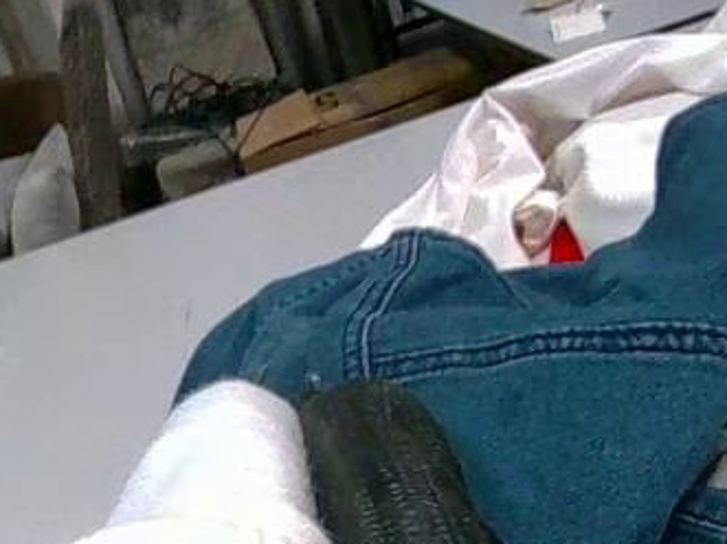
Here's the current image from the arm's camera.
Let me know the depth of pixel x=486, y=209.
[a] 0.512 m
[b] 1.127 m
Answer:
[a] 0.512 m
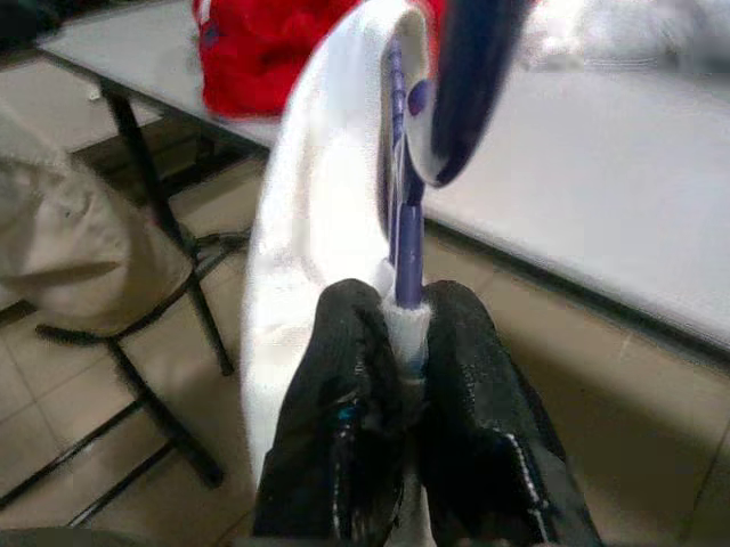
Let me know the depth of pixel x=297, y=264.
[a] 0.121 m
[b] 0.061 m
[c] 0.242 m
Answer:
[a] 0.121 m
